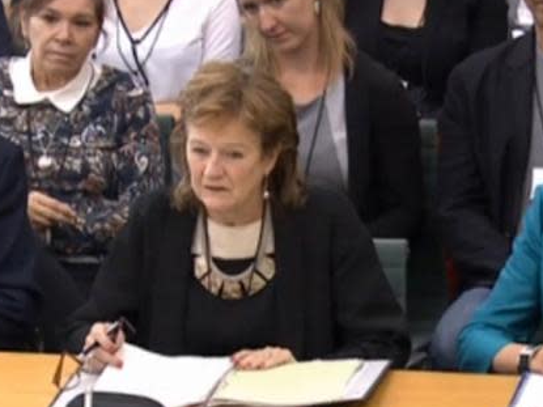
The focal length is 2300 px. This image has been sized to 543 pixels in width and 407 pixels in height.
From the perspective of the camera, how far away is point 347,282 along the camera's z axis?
4.28 meters

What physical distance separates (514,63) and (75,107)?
1006 millimetres

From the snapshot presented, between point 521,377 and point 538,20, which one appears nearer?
point 521,377

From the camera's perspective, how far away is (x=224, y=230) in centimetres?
431

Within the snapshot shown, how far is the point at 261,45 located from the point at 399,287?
0.89 m

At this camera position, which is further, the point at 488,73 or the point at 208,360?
the point at 488,73

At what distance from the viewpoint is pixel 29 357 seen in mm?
4122

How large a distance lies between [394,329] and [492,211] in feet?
3.38

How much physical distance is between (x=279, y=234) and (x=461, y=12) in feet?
5.21

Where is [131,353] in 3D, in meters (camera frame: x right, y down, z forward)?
(-0.25, 0.26, 4.02)

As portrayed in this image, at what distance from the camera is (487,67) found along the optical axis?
5265mm

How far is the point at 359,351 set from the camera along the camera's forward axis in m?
4.24

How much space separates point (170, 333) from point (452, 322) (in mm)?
867

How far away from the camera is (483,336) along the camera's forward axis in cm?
433

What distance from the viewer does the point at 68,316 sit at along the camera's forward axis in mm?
4882

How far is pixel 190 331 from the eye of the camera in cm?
428

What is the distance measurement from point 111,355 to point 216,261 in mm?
401

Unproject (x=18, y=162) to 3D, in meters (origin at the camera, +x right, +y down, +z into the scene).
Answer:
(-0.51, -0.08, 4.60)

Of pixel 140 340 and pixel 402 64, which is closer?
pixel 140 340

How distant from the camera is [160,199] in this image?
436cm

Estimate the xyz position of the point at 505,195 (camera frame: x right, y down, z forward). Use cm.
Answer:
(53, -2, 521)
